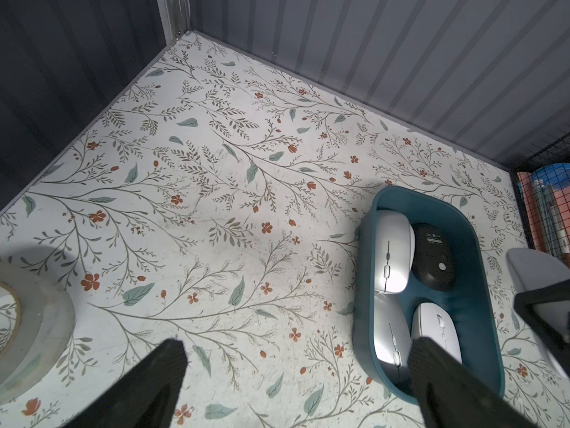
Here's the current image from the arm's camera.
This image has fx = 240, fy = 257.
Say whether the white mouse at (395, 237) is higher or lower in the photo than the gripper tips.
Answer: higher
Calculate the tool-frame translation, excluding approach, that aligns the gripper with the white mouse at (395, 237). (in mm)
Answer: right by 135, down by 83
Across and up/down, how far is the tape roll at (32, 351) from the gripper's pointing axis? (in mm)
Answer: left by 218, down by 98
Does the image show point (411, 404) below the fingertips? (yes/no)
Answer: yes
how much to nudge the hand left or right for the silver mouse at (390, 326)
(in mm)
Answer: right by 119
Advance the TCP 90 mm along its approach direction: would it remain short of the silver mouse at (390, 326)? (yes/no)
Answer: yes
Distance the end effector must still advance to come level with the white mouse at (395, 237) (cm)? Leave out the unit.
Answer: 21.0
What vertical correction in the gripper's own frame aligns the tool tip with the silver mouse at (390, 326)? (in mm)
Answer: down by 161
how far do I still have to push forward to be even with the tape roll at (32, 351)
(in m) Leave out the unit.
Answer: 0.067
